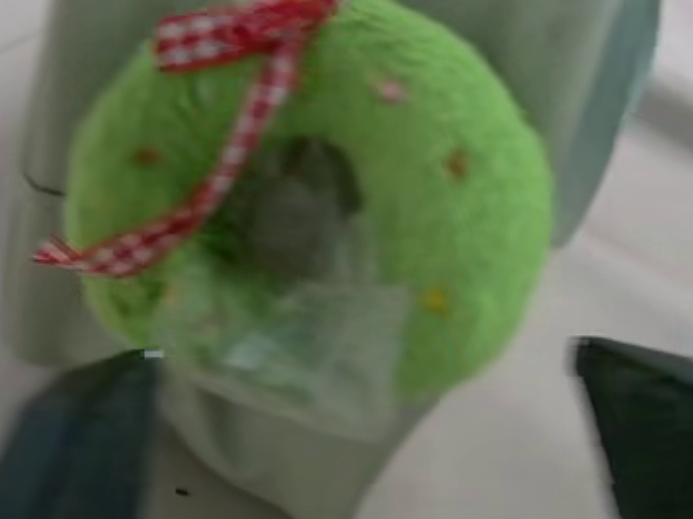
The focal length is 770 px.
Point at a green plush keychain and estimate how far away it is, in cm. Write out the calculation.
Location: (424, 205)
Edge pixels: (122, 75), (511, 336)
Size in the image = √((511 - 122)² + (336 - 75)²) = 468 px
Actual size ≈ 6.5 cm
Distance from the camera = focal length · actual size / size in the image = 770 · 6.5 / 468 = 10.7 cm
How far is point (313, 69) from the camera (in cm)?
10.1
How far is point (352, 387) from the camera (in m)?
0.10
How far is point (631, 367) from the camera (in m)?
0.09
